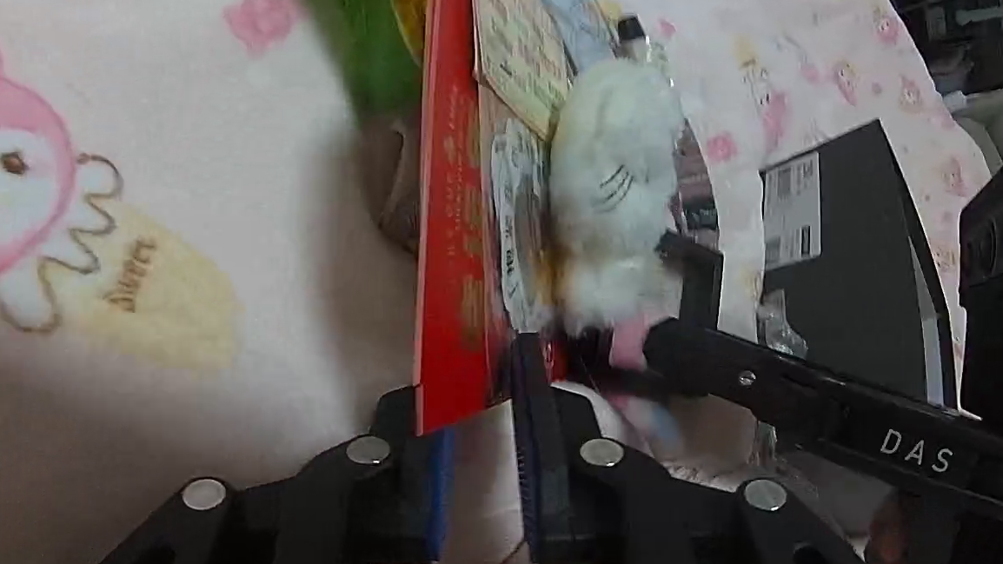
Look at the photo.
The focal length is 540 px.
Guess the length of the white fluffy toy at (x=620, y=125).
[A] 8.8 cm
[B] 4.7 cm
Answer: A
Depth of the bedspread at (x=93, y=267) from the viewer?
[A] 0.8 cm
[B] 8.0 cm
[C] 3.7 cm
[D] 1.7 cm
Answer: B
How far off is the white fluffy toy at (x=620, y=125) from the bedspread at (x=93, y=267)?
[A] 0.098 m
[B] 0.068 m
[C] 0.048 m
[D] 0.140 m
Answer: D
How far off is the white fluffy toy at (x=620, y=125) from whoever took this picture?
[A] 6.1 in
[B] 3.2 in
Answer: A
